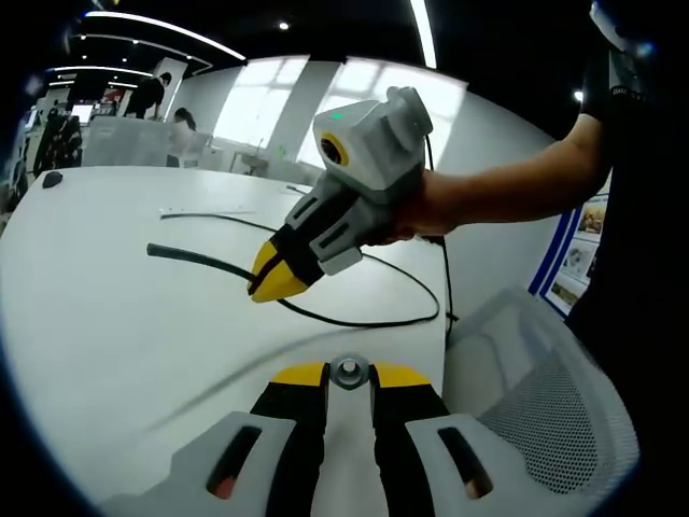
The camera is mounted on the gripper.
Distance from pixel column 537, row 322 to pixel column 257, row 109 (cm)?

About 436.5 cm

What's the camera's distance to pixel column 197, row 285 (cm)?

About 24.4 cm

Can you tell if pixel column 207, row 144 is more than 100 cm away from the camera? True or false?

True

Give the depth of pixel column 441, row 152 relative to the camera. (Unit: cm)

About 211.8 cm

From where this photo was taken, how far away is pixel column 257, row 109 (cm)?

About 309.3 cm

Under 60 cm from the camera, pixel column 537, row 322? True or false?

True

